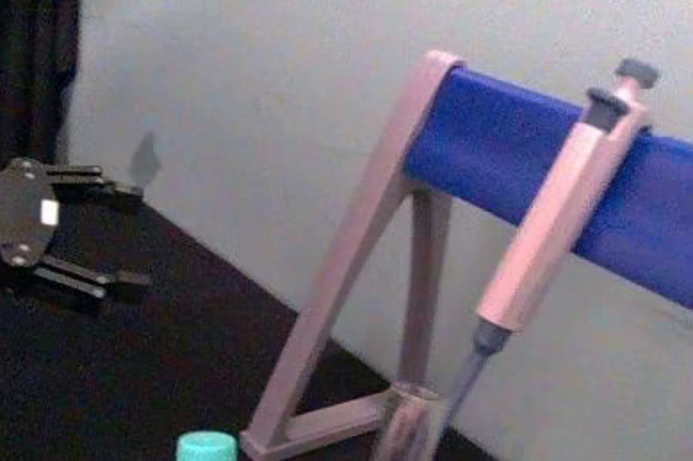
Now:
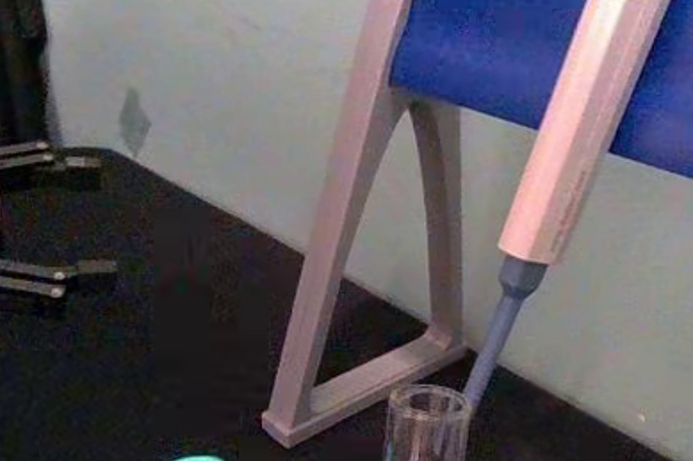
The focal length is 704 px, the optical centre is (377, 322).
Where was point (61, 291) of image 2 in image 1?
[102, 292]
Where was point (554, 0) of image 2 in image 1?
[543, 131]
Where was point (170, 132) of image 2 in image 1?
[179, 178]
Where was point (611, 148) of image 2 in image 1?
[574, 250]
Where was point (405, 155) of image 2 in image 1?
[401, 232]
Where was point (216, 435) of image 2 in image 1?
hidden
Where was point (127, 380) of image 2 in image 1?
[120, 387]
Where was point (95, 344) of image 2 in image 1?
[93, 352]
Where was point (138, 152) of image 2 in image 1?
[144, 190]
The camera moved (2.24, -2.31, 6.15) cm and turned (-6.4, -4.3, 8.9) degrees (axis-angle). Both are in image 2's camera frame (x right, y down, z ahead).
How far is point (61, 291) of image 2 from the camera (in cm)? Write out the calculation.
Same point in image 1: (102, 292)
Lens distortion: small
Without the rotation = (102, 292) rotated by (6.4, 4.3, -8.9) degrees = (152, 253)
Disparity in x = 152 − 61 = 91 px
Pixels from centre = 152 − 377 = -225 px
Depth = (focal length × move right − pixels from centre × move ahead) ÷ disparity = (704 × 2.24 − (-225) × 6.15) ÷ 91 = (1576.96 − (-1383.75)) ÷ 91 = 2960.71 ÷ 91 = 32.5 cm
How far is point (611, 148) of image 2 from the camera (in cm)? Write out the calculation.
Same point in image 1: (574, 250)
Lens distortion: small
Without the rotation = (574, 250) rotated by (6.4, 4.3, -8.9) degrees = (616, 131)
Disparity in y = 131 − 148 = -17 px
Pixels from centre = 131 − 322 = -191 px
Depth = (focal length × move down − pixels from centre × move ahead) ÷ disparity = (704 × (-2.31) − (-191) × 6.15) ÷ (-17) = (-1626.24 − (-1174.65)) ÷ (-17) = -451.59 ÷ (-17) = 26.6 cm
